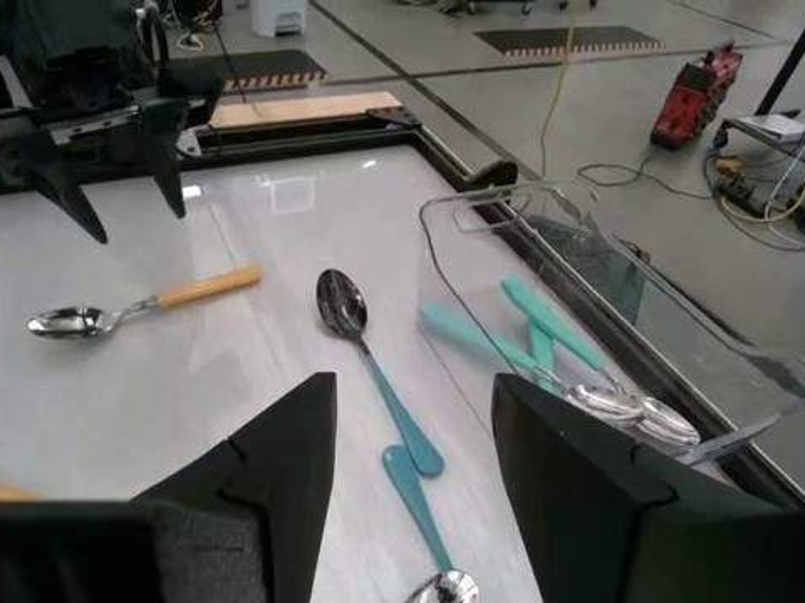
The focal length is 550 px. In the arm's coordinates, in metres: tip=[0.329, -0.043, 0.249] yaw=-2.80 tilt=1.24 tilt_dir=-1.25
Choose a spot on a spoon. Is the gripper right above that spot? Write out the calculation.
Spoon: at (67, 324)
Spot straight below the gripper: below the image
Gap right in the image ≈ -0.234 m
Gap up in the image ≈ 0.246 m
Image right, in the arm's axes = (cos(yaw), sin(yaw)) = (cos(-2.80), sin(-2.80)) = (-0.942, -0.335)
Image up, in the arm's axes = (-sin(yaw), cos(yaw)) = (0.335, -0.942)
Move = gap right × image right + gap up × image up = -0.234 × (-0.942, -0.335) + 0.246 × (0.335, -0.942) = (0.303, -0.153) m
Target = tip + move = (0.329, -0.043) + (0.303, -0.153) = (0.632, -0.196) m
Length of the move = √(0.303² + (-0.153)²) = 0.339 m
Lined up (within 0.02 m)? 0.339 ≥ 0.02, so no
